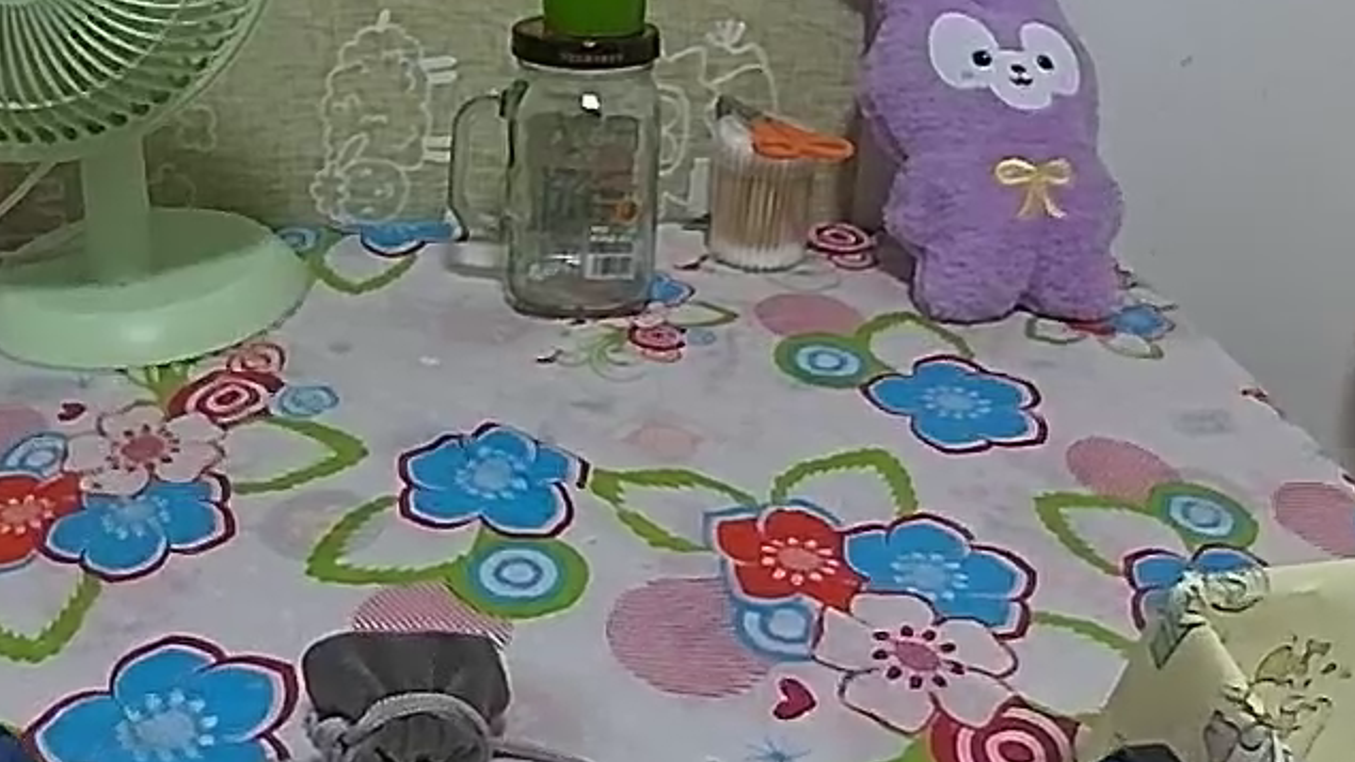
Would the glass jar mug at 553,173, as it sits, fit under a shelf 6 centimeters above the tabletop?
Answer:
no
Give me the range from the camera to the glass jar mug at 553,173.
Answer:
Approximately 62.4 centimeters.
